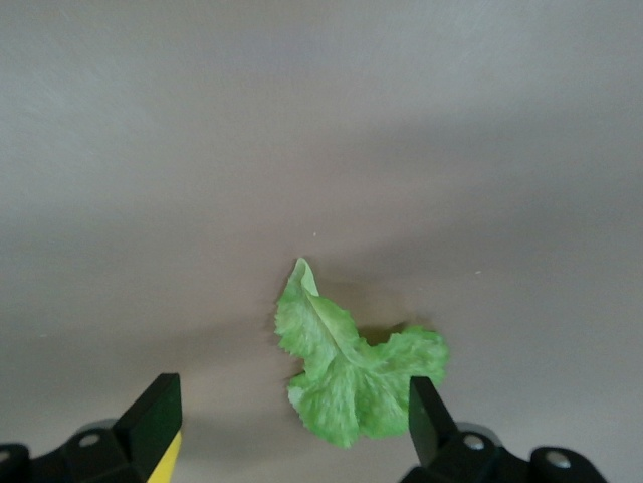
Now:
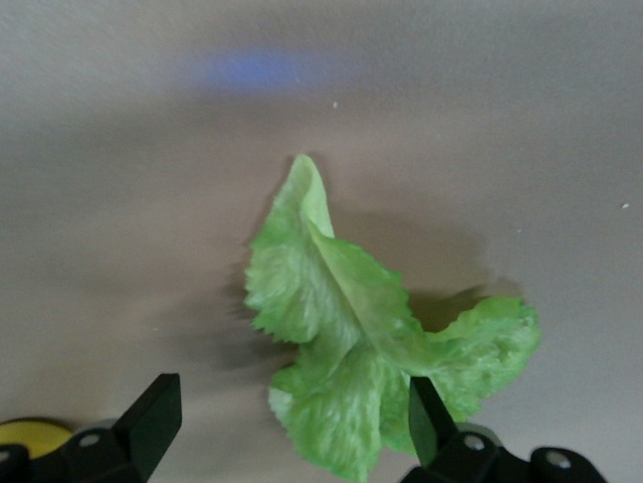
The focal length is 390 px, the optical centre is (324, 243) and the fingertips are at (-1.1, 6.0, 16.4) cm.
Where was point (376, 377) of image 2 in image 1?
[350, 378]
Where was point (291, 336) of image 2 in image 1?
[299, 352]
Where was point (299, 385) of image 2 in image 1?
[306, 385]
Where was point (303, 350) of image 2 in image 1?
[307, 361]
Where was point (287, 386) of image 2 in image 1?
[299, 385]
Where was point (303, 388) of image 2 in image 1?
[308, 387]
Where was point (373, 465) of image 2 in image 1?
[353, 438]
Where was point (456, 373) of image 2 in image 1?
[398, 375]
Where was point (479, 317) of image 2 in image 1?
[404, 337]
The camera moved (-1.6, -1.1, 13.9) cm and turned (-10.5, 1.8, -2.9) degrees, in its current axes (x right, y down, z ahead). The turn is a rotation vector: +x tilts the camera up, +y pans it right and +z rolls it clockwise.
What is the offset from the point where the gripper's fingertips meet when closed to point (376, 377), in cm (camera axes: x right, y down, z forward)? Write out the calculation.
In image 1: (350, 378)
Lens distortion: small
Corrected for the turn = (350, 378) rotated by (10.5, -1.8, 2.9) degrees = (332, 303)
Parallax in y = 303 − 377 = -74 px
Pixels from centre = 303 − 243 = 60 px
Depth = (focal length × move down − pixels from centre × move ahead) ÷ parallax = (390 × (-1.1) − 60 × 13.9) ÷ (-74) = (-429 − 834) ÷ (-74) = -1263 ÷ (-74) = 17.1 cm
Right of the camera = (x − centre x) × depth ÷ focal length = (376 − 324) × 17.1 ÷ 390 = 2.3 cm
Down from the camera = (y − centre y) × depth ÷ focal length = (377 − 243) × 17.1 ÷ 390 = 5.9 cm
From the fingertips = (right, down, depth) − fingertips = (2.3, 5.9, 17.1) − (-1.1, 6.0, 16.4) = (3.4, -0.1, 0.7) cm
Would the fingertips close on that exact spot? maybe
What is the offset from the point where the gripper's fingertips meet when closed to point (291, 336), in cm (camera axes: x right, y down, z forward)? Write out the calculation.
In image 1: (299, 352)
Lens distortion: small
Corrected for the turn = (299, 352) rotated by (10.5, -1.8, 2.9) degrees = (284, 276)
Parallax in y = 276 − 336 = -60 px
Pixels from centre = 276 − 243 = 33 px
Depth = (focal length × move down − pixels from centre × move ahead) ÷ parallax = (390 × (-1.1) − 33 × 13.9) ÷ (-60) = (-429 − 458.7) ÷ (-60) = -887.7 ÷ (-60) = 14.8 cm
Right of the camera = (x − centre x) × depth ÷ focal length = (291 − 324) × 14.8 ÷ 390 = -1.3 cm
Down from the camera = (y − centre y) × depth ÷ focal length = (336 − 243) × 14.8 ÷ 390 = 3.5 cm
From the fingertips = (right, down, depth) − fingertips = (-1.3, 3.5, 14.8) − (-1.1, 6.0, 16.4) = (-0.2, -2.5, -1.6) cm
Would the fingertips close on that exact spot? no
